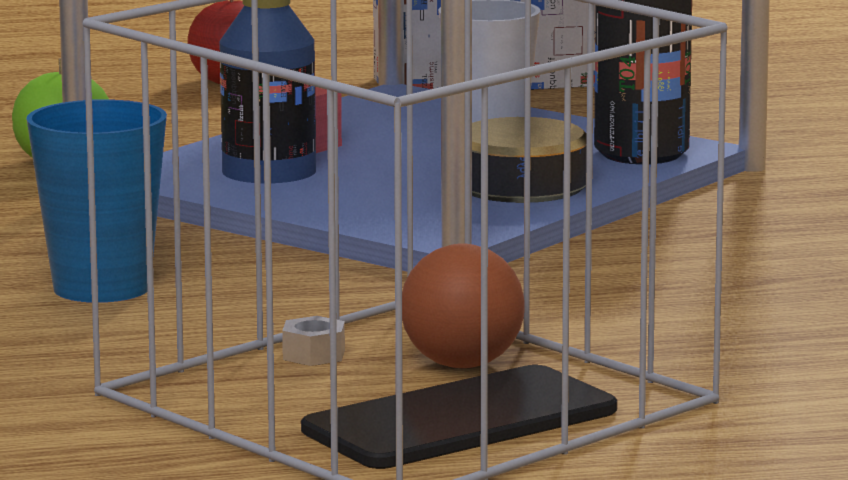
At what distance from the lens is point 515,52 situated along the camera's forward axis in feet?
7.25

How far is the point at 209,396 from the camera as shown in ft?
5.70

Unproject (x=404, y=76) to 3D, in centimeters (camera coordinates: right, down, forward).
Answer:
(-1.4, -11.5, 243.2)

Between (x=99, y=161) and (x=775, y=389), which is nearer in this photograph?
(x=775, y=389)

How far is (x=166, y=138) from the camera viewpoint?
2325 millimetres

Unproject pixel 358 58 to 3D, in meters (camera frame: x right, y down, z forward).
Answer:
(-0.048, -0.134, 2.549)

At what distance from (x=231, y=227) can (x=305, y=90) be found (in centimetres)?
11.0

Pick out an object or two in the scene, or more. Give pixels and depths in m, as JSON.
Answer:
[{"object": "can", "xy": [541, 159], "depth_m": 2.106}, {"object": "cup", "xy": [112, 194], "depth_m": 1.944}]

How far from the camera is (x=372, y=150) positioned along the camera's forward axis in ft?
7.34

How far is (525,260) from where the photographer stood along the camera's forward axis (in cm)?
188.0

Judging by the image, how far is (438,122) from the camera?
230.8 centimetres

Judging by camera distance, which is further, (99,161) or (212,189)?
(212,189)

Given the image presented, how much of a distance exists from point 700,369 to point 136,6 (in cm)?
98.4

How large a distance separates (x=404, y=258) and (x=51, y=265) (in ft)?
0.68

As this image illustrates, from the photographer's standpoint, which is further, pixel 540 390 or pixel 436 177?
pixel 436 177

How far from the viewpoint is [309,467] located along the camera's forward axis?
5.546 ft

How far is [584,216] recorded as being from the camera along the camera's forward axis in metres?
2.10

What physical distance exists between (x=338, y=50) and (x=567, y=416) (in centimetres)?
89.8
